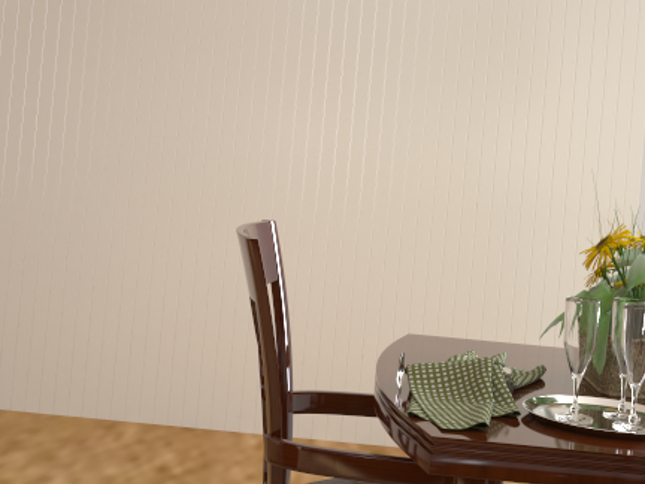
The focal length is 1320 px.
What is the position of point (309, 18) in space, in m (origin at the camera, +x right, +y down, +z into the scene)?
(-0.04, -0.79, 4.60)

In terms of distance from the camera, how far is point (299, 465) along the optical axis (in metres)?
1.70

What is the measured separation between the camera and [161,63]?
15.2 ft

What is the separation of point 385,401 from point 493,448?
0.25 metres

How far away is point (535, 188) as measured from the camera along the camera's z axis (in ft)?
15.2

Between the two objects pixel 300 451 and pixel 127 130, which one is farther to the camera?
pixel 127 130

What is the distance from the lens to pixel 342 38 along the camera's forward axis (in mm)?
4604

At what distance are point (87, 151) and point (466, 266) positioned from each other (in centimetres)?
140

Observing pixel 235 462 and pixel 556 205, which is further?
pixel 556 205

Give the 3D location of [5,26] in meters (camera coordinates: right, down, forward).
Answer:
(-1.13, -0.77, 4.63)

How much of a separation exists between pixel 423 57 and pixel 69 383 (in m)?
1.70

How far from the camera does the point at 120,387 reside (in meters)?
4.73

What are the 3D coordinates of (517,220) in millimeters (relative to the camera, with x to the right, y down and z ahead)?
(680, -78, 4641)

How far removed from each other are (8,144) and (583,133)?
2029 mm

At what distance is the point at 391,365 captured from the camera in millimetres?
1926

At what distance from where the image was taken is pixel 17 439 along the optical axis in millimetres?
4360

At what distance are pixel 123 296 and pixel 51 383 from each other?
0.40 meters

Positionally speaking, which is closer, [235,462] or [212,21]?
[235,462]

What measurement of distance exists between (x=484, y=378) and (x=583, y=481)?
23 centimetres

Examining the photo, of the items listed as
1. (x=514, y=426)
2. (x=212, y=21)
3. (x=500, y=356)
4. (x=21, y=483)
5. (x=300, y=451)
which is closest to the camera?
(x=514, y=426)

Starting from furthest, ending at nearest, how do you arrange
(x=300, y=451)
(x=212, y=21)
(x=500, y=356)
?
(x=212, y=21) → (x=500, y=356) → (x=300, y=451)

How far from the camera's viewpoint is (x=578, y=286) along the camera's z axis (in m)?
4.65

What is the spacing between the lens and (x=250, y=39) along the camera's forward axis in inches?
182
